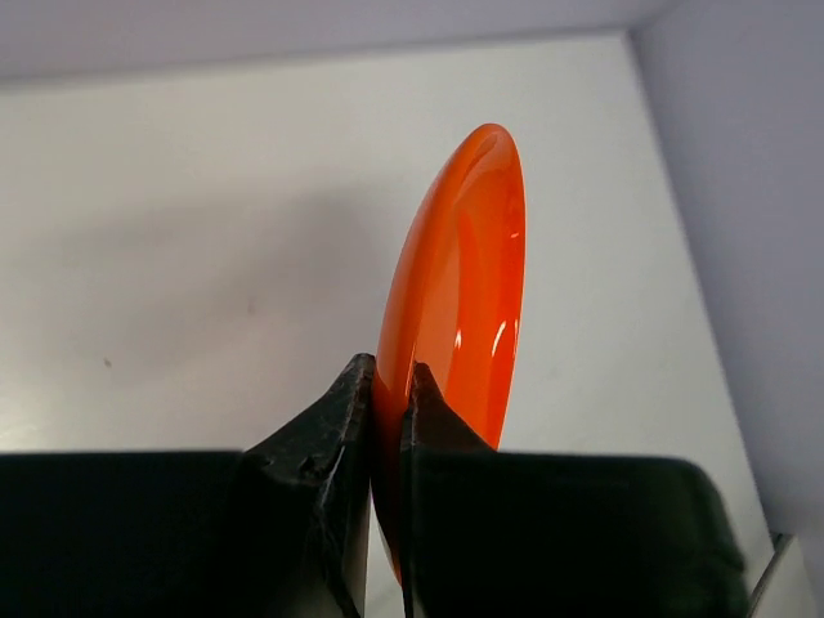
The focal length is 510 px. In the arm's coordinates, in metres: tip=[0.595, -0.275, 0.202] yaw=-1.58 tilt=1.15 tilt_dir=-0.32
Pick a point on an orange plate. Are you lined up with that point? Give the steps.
Orange plate: pixel (453, 305)
Where the gripper would land if lowered vertically: (234, 383)
Error right in the picture: about 0.048 m
Error up in the picture: about 0.029 m
Picture right, in the arm's axes = (cos(yaw), sin(yaw)) = (cos(-1.58), sin(-1.58)) = (-0.009, -1.000)
Picture up, in the arm's axes = (-sin(yaw), cos(yaw)) = (1.000, -0.009)
Move = error right * picture right + error up * picture up = 0.048 * (-0.009, -1.000) + 0.029 * (1.000, -0.009) = (0.029, -0.048) m
New position = tip + move = (0.595, -0.275) + (0.029, -0.048) = (0.624, -0.323) m
Distance to move = sqrt(0.029^2 + (-0.048)^2) = 0.056 m
Lined up (within 0.02 m)? 0.056 >= 0.02, so no
